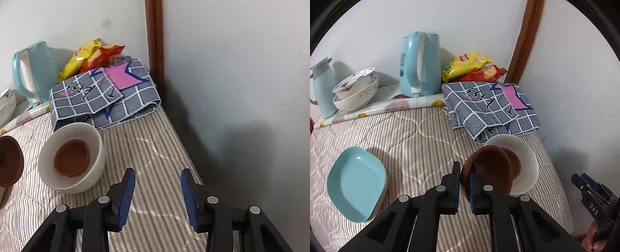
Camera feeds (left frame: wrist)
Depth-wise, which is further back, the surface at 49,98 or the surface at 175,162? Format: JSON
Answer:
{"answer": "surface at 49,98"}
Depth-wise, which is further back, the white bowl seen at 94,135 or the surface at 111,122? Format: JSON
Answer:
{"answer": "surface at 111,122"}
Depth-wise, which is further back, the wall seen at 249,92 or the surface at 185,93? Format: JSON
Answer:
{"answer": "surface at 185,93"}
Depth-wise, which is further back, the surface at 33,125 or the surface at 65,175? Format: JSON
Answer:
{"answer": "surface at 33,125"}
Can you tell how far the surface at 200,144 is from the camera (inches)? Format: JSON
Answer:
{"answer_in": 17.9}
